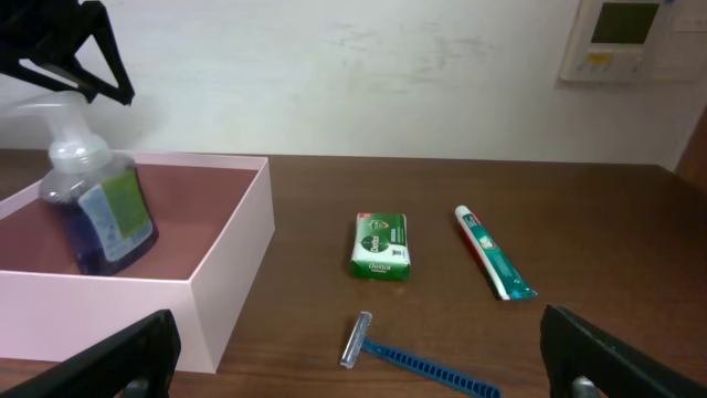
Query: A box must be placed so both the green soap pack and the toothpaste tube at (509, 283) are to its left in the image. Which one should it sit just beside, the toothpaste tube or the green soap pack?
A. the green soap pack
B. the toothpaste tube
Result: B. the toothpaste tube
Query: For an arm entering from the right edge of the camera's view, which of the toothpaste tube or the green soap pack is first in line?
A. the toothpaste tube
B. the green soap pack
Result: A. the toothpaste tube
